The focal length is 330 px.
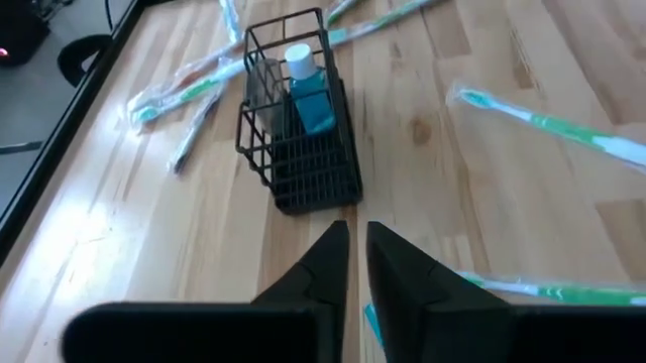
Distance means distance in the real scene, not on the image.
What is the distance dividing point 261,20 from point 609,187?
18.91 inches

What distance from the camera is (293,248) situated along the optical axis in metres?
0.29

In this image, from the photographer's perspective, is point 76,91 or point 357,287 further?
point 76,91

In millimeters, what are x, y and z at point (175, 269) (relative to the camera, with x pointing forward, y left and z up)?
(307, 141, -80)

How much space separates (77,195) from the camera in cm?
39.7

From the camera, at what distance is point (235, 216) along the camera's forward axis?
322 mm

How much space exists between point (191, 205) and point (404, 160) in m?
0.22

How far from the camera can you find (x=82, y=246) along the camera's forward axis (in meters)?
0.35

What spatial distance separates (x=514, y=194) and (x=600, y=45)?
19.5 cm

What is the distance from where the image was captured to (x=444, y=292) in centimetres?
6.1

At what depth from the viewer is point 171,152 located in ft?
1.29

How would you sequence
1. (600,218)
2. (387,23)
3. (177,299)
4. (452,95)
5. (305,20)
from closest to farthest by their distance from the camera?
(600,218), (177,299), (452,95), (387,23), (305,20)

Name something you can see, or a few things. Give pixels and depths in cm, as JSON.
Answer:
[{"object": "blue white-capped bottle", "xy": [311, 100], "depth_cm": 29.7}]

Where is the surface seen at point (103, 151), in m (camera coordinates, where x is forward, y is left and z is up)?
(0.429, 0.293, 0.044)

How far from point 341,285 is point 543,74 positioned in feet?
1.16

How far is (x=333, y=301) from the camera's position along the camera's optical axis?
0.06 meters

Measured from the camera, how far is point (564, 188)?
0.26m
